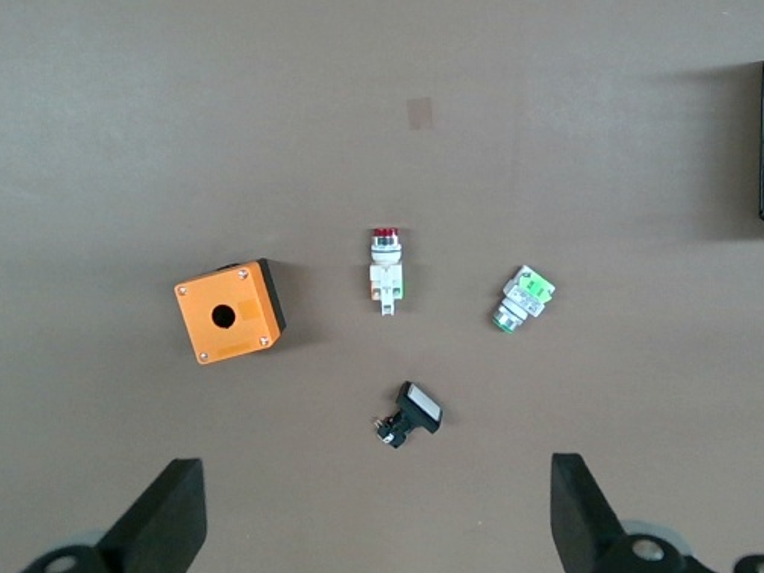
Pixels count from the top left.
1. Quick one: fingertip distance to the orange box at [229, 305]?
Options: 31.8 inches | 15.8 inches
15.8 inches
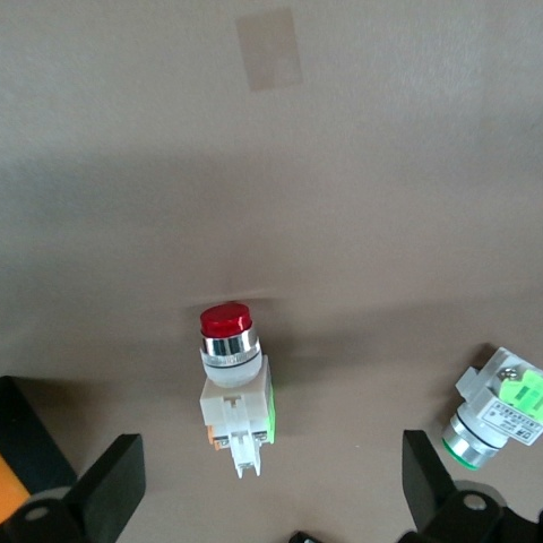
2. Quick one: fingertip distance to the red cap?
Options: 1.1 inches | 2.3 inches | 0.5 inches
2.3 inches
